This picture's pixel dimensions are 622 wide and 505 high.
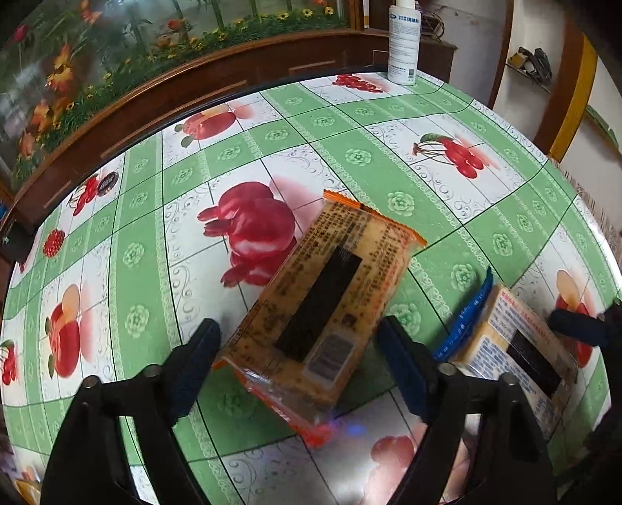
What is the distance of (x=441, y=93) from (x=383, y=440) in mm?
392

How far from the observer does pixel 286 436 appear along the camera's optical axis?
0.292ft

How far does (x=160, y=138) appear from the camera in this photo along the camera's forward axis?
9.07 inches

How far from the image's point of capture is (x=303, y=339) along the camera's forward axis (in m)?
0.101

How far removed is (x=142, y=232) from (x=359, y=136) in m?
0.202

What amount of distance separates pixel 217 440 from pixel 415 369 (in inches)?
3.96

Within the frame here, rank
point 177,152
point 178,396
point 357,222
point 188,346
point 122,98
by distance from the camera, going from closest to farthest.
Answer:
point 178,396 → point 188,346 → point 357,222 → point 177,152 → point 122,98

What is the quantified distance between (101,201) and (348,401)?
29.3cm

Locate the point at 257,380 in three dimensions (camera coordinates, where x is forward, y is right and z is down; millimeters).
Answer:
(93, -23, 56)

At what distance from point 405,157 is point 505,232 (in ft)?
0.335

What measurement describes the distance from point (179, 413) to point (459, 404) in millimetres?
90

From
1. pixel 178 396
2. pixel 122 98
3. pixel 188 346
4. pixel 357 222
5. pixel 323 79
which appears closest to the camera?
pixel 178 396

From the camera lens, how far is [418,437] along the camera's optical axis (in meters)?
0.082

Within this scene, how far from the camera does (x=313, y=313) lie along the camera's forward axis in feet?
0.351

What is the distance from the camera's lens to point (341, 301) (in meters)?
0.110

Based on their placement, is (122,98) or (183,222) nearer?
(183,222)

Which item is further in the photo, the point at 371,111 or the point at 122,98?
the point at 122,98

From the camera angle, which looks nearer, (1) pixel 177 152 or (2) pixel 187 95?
(1) pixel 177 152

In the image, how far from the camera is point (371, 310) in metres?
0.107

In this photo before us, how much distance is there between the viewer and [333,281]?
11.5 cm

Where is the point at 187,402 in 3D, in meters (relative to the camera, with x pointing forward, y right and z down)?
(0.066, -0.044, 0.054)

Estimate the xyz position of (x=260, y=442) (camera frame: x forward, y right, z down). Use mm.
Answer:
(88, -23, 91)

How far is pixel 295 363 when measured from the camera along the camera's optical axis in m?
0.096
